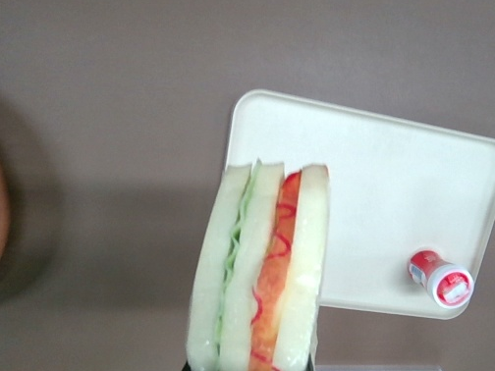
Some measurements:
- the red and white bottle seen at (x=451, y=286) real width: 0.05 m
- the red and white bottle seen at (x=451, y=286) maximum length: 0.09 m
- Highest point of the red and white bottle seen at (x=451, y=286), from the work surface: 0.09 m
